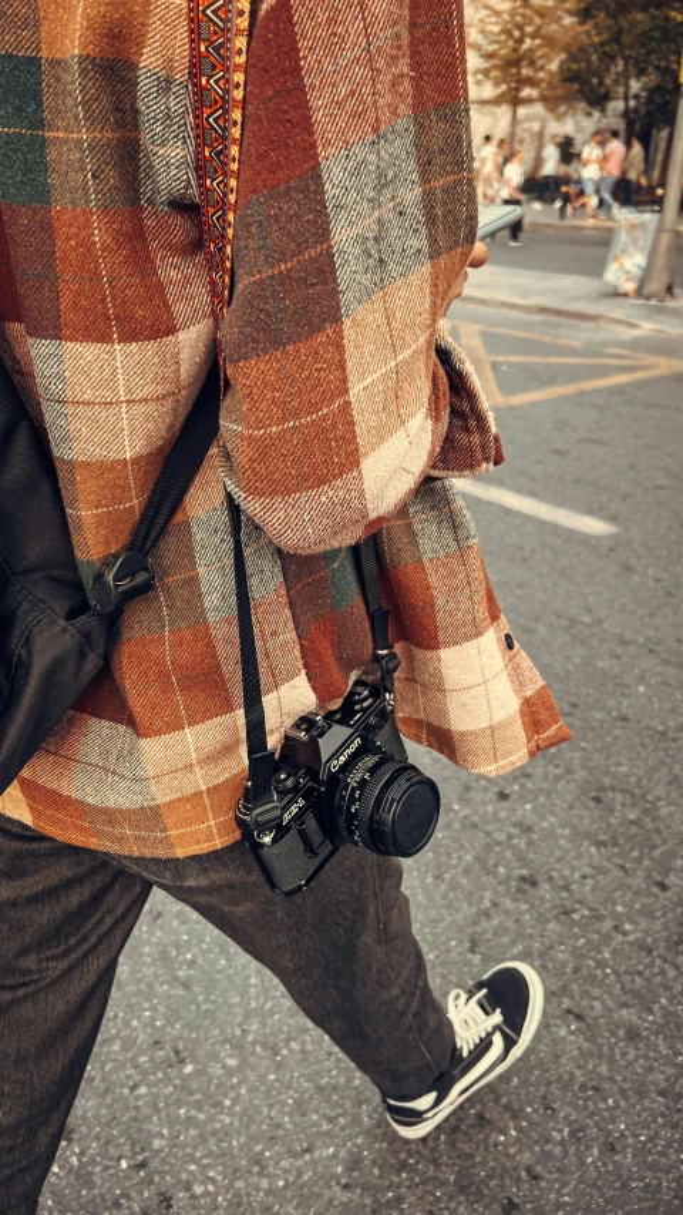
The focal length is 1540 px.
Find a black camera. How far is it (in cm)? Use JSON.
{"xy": [342, 792], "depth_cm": 96.0}
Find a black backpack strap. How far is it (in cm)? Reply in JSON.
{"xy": [161, 503], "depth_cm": 86.2}
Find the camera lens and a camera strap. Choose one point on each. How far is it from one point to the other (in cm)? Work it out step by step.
Camera lens: at (386, 805), depth ≈ 95.4 cm
Camera strap: at (253, 698), depth ≈ 90.6 cm
Offset across the image ≈ 10.5 cm
Depth offset = 95.4 - 90.6 = 4.8 cm
Total distance = √(offset across the image² + depth offset²) = √(10.5² + 4.8²) = 11.5 cm
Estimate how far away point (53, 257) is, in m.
0.794
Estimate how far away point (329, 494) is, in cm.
82.9
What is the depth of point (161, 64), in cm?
77.1
